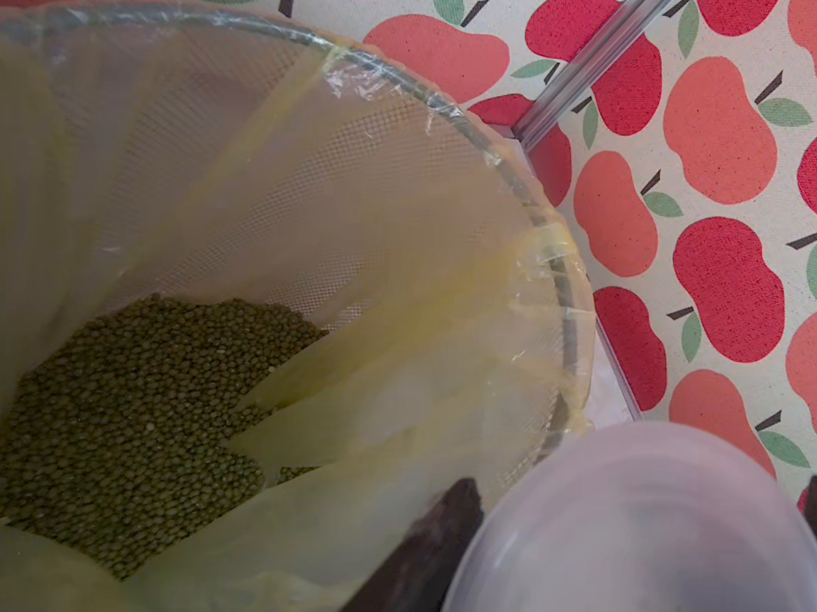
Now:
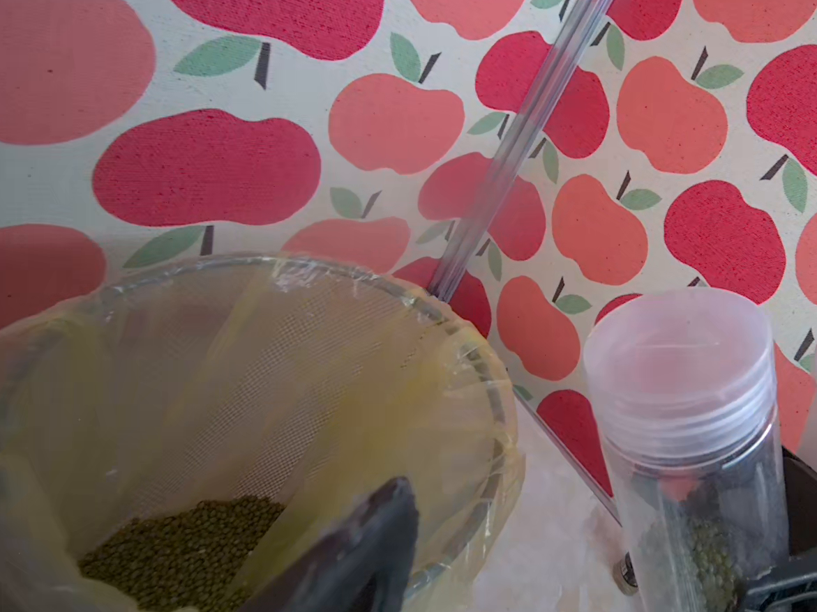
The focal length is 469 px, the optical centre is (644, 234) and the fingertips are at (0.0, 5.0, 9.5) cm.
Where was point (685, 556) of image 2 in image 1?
out of view
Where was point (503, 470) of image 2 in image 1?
[562, 449]
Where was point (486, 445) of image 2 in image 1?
[546, 400]
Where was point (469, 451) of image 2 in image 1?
[524, 400]
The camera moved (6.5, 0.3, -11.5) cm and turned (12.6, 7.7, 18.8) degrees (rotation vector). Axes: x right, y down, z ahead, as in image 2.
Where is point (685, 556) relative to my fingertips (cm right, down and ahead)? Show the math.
In image 1: out of view, so can't triangulate
Depth by eye ≈ 14.6 cm
Right of the camera ≈ 1.3 cm
Down from the camera ≈ 9.4 cm
From the fingertips = (right, down, depth) − fingertips = (1.3, 9.4, 14.6) − (0.0, 5.0, 9.5) = (1.3, 4.4, 5.1) cm
If I closed now, would that point be between the fingertips? no
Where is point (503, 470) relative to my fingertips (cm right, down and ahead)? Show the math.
In image 1: (562, 449)
Lens distortion: small
With the camera's turn undone = (562, 449) rotated by (-12.6, -7.7, -18.8) degrees = (585, 627)
Disparity in y = 627 − 470 = 157 px
Pixels from centre = 627 − 234 = 393 px
Depth = (focal length × move down − pixels from centre × move ahead) / disparity = (469 × 0.3 − 393 × (-11.5)) / 157 = (140.7 − (-4519.5)) / 157 = 4660.2 / 157 = 29.7 cm
Right of the camera ≈ -8.9 cm
Down from the camera ≈ 14.1 cm
From the fingertips = (right, down, depth) − fingertips = (-8.9, 14.1, 29.7) − (0.0, 5.0, 9.5) = (-8.9, 9.1, 20.2) cm
If I closed now, would that point be between the fingertips? no
